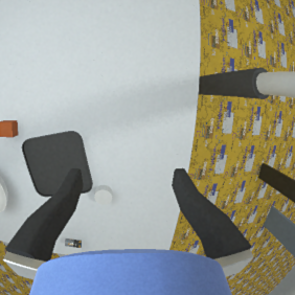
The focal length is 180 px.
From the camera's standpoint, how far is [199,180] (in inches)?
47.66

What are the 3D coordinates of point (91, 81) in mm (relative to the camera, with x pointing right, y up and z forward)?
(-120, 142, 352)

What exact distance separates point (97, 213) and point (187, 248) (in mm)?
1337

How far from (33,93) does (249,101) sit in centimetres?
128.3

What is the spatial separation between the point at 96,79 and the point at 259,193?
1655mm

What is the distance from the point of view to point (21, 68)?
308 millimetres

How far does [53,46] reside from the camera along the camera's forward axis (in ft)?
1.019

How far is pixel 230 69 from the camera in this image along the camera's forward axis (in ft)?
3.333

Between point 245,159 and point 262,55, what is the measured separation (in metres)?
0.809

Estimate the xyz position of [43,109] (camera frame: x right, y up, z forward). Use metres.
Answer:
(-0.237, 0.085, 0.349)

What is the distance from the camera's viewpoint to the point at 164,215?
49.1cm

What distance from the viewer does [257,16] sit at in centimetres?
92.6

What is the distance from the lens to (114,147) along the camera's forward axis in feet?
1.327

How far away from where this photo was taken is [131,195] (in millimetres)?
450

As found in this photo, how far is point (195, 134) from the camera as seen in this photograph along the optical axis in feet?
3.614

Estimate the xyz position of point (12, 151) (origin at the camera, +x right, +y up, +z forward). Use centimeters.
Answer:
(-34.4, -1.6, 36.0)

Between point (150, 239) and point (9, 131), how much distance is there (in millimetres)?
498
